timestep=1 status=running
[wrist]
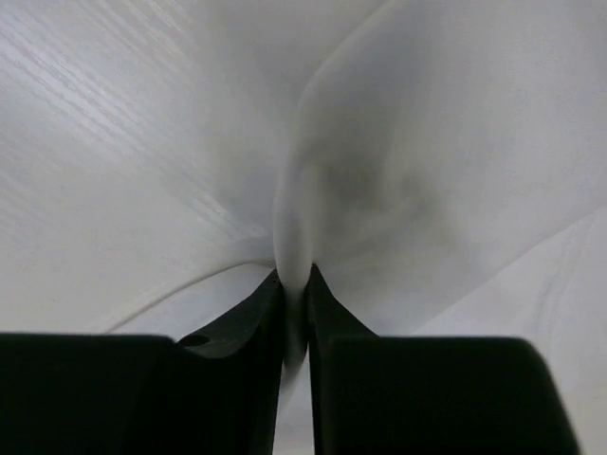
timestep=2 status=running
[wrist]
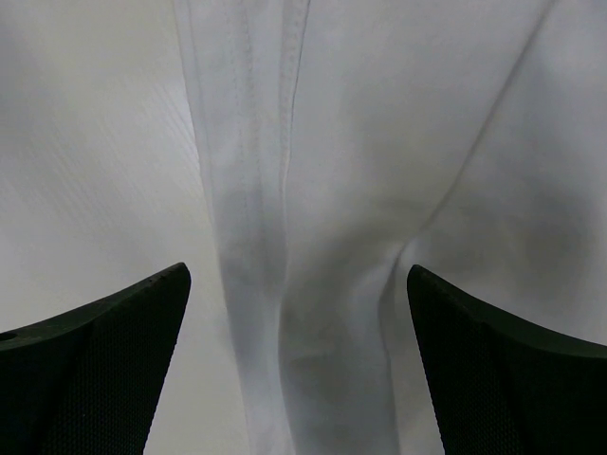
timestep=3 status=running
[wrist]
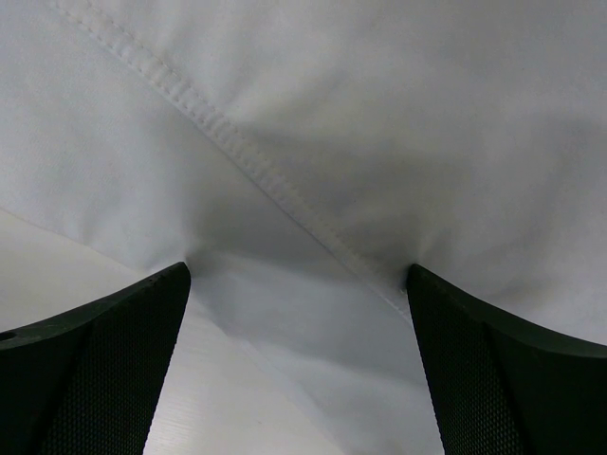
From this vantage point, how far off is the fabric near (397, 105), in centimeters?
11.2 cm.
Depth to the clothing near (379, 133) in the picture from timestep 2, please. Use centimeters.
13.5 cm.
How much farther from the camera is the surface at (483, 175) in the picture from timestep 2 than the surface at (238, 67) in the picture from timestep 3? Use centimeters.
2.2 cm.
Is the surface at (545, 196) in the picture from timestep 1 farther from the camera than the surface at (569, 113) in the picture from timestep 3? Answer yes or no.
Yes.
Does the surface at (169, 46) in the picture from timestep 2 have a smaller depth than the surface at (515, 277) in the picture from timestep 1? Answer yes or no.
Yes.
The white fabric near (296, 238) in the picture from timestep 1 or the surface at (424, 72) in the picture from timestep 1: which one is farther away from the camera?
The white fabric near (296, 238) in the picture from timestep 1.
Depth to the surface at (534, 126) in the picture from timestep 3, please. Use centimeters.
11.3 cm.
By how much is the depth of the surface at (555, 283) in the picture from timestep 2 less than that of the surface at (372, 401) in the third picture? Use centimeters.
4.3 cm.
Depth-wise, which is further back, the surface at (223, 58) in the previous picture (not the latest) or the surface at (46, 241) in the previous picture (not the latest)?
The surface at (46, 241) in the previous picture (not the latest).
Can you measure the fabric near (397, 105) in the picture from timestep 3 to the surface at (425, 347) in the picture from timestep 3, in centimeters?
7.9 cm.
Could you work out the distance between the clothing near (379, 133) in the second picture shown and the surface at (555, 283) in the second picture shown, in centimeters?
9.0 cm.
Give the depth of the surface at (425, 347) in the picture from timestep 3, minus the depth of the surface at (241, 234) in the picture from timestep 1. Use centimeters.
-2.8 cm.
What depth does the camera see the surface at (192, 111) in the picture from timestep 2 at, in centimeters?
15.2 cm.
